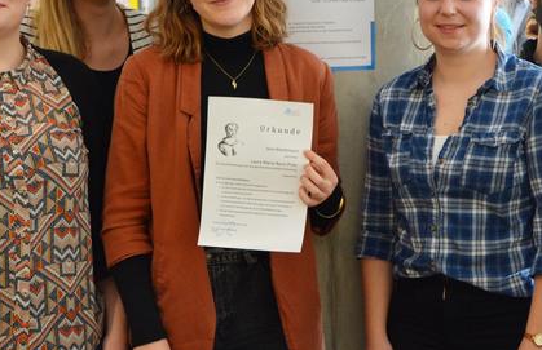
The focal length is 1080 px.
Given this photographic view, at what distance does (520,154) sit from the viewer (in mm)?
2399

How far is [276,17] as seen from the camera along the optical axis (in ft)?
8.21

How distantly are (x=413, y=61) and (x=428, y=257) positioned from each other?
29.9 inches

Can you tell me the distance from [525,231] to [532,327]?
214mm

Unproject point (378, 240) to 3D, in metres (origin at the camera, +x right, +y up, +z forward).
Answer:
(0.26, -0.16, 2.61)

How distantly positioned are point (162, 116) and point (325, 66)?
413mm

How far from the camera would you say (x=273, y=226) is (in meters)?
2.40

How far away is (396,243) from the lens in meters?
2.58

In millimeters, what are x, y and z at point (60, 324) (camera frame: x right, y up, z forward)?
(-450, -321, 2368)

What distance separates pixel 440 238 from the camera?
7.95 feet

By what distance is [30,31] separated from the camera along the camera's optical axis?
3093 mm

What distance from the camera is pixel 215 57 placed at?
8.11ft

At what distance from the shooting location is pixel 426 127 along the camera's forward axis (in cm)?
249

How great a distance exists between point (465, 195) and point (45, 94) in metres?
0.95

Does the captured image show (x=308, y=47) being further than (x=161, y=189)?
Yes

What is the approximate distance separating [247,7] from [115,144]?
1.39ft

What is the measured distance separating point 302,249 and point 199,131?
36 cm

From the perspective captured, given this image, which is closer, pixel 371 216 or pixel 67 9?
pixel 371 216

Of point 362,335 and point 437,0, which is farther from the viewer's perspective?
point 362,335

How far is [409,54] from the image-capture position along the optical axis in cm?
298

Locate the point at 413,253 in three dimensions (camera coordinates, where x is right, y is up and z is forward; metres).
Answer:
(0.33, -0.18, 2.48)
